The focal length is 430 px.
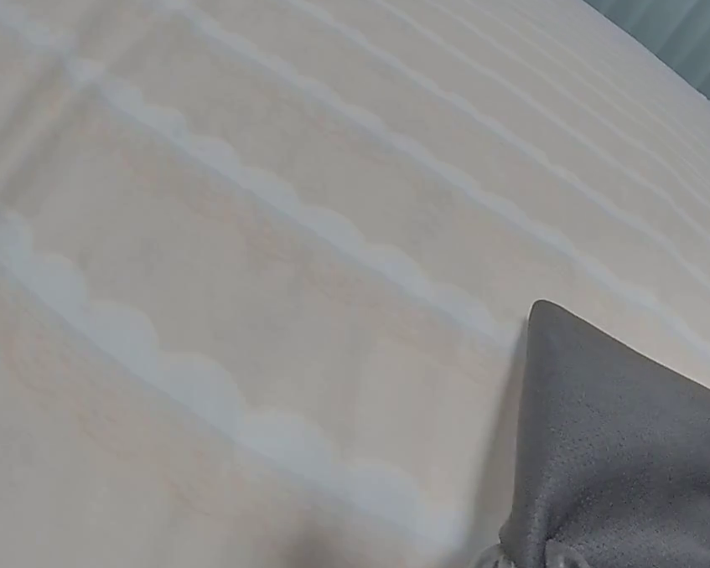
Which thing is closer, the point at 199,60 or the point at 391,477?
the point at 391,477

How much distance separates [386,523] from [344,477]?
0.055 feet

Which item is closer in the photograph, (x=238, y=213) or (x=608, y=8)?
(x=238, y=213)

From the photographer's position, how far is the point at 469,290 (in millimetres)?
170

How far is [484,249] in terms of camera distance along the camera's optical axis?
18.8 cm

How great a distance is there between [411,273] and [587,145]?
0.23 m

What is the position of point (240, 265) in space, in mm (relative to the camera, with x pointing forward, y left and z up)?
(151, 38, 6)

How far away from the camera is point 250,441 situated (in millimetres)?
117

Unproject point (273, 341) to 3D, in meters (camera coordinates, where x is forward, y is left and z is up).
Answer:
(0.137, 0.025, -0.017)

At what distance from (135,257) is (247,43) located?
6.11 inches

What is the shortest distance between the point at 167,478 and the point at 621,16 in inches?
63.96

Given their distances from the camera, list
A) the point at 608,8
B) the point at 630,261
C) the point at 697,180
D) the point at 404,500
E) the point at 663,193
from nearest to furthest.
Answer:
the point at 404,500, the point at 630,261, the point at 663,193, the point at 697,180, the point at 608,8

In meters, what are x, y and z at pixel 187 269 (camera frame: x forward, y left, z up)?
(0.146, 0.054, 0.005)

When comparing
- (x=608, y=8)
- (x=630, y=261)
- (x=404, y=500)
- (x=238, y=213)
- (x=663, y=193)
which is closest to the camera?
(x=404, y=500)

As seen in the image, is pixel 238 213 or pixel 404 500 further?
pixel 238 213

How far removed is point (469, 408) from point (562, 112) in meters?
0.29

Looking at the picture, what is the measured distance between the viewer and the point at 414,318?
0.15 meters

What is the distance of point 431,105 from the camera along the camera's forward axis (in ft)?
0.83

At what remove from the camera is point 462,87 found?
0.28 meters

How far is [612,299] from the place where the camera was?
0.19 metres

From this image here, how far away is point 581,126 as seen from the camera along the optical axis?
0.32 m

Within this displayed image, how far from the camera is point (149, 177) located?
16.4 cm

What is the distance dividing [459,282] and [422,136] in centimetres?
9.7
